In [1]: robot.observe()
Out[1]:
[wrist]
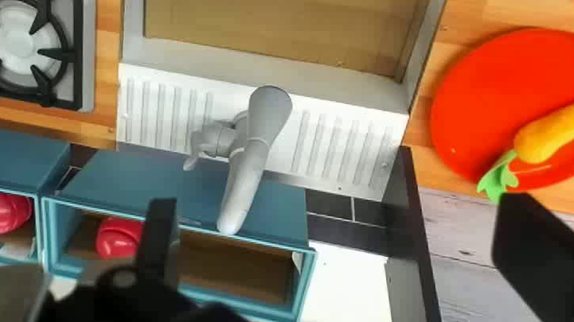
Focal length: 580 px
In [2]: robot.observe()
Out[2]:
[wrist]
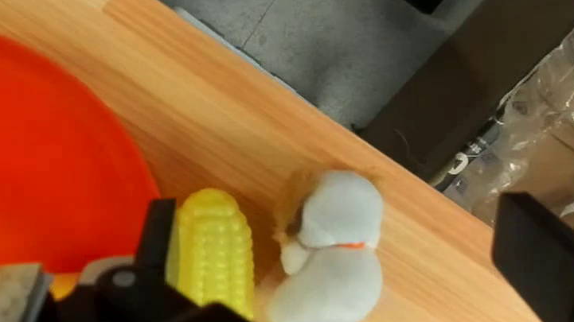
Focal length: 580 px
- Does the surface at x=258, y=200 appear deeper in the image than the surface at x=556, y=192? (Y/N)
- N
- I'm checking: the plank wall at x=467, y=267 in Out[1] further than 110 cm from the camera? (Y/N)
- N
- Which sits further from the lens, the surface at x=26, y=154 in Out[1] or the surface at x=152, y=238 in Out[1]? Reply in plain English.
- I'd go with the surface at x=26, y=154 in Out[1].
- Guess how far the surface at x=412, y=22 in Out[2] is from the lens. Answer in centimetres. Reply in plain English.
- It's about 86.9 cm away.
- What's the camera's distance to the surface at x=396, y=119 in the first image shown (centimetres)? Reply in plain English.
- It's about 68.0 cm away.
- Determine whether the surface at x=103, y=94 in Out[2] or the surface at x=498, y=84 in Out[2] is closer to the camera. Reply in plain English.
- Pretty sure it's the surface at x=103, y=94 in Out[2].
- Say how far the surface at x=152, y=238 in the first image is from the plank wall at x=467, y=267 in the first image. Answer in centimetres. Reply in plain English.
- Roughly 53.9 cm.
